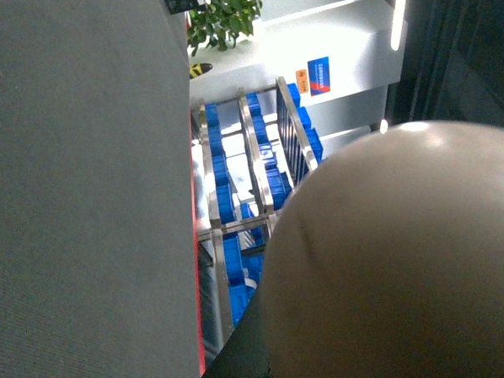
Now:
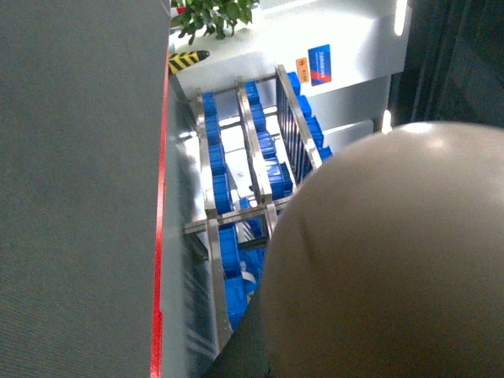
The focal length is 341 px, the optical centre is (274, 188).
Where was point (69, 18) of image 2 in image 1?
[130, 118]
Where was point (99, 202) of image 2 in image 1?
[159, 263]
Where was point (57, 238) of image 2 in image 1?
[143, 300]
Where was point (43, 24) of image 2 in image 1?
[119, 135]
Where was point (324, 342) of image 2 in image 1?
on the gripper
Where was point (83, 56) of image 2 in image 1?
[140, 145]
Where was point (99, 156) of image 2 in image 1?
[156, 225]
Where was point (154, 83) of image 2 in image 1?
[181, 139]
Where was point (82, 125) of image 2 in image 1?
[145, 205]
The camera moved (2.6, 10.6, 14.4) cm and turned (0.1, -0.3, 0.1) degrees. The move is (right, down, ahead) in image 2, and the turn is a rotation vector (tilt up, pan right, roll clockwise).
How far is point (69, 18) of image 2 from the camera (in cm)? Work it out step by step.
Match in image 1: (130, 118)
Lens distortion: small
Without the rotation = (130, 118) rotated by (-0.1, 0.3, -0.1) degrees = (132, 119)
Parallax in y = 119 - 18 = 101 px
Pixels from centre = 119 - 188 = -69 px
Depth = (focal length * move down - pixels from centre * move ahead) / parallax = (341 * 10.6 - (-69) * 14.4) / 101 = (3614.6 - (-993.6)) / 101 = 4608.2 / 101 = 45.6 cm
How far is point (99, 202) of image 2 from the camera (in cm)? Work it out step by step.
Match in image 1: (159, 263)
Lens distortion: small
Without the rotation = (159, 263) rotated by (-0.1, 0.3, -0.1) degrees = (161, 264)
Parallax in x = 161 - 99 = 62 px
Pixels from centre = 161 - 274 = -113 px
Depth = (focal length * move right - pixels from centre * move ahead) / parallax = (341 * 2.6 - (-113) * 14.4) / 62 = (886.6 - (-1627.2)) / 62 = 2513.8 / 62 = 40.5 cm
